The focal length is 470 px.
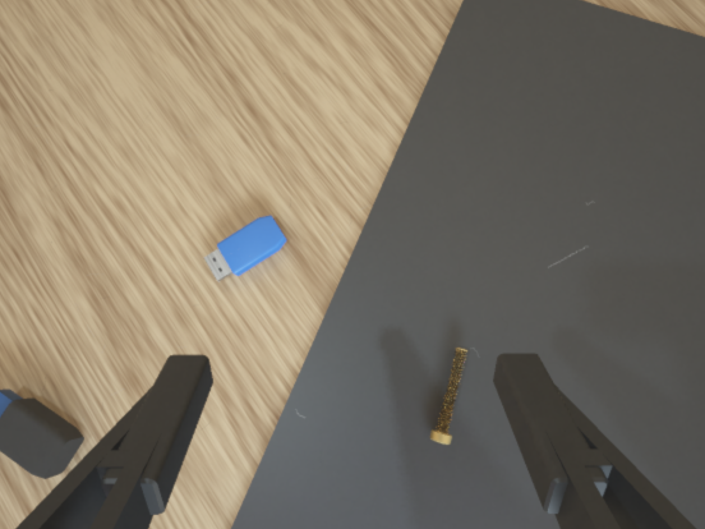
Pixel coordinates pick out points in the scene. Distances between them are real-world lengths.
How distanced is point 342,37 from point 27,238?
201 mm

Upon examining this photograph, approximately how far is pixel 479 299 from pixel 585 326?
0.162 ft

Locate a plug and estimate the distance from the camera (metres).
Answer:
[245, 248], 0.234 metres

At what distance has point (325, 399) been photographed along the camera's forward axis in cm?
22.1

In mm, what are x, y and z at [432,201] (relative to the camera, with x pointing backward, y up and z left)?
(-238, 31, -40)

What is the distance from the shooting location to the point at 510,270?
0.746 feet

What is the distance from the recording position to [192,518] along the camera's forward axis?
0.711 ft

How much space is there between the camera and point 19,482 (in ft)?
0.741

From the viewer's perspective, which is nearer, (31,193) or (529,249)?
(529,249)

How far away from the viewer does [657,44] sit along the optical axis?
0.246 m

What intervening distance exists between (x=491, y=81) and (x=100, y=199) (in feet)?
0.707

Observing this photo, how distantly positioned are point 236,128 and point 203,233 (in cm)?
6.0

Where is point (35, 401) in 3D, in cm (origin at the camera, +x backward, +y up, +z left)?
(-22.8, -6.7, 15.5)

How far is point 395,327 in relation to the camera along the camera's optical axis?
0.226 meters

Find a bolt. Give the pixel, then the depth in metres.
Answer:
[450, 400], 0.211 metres

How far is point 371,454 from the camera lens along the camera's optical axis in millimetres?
215

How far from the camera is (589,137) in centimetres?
23.8

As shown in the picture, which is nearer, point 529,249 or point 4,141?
point 529,249

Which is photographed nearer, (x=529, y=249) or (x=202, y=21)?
(x=529, y=249)
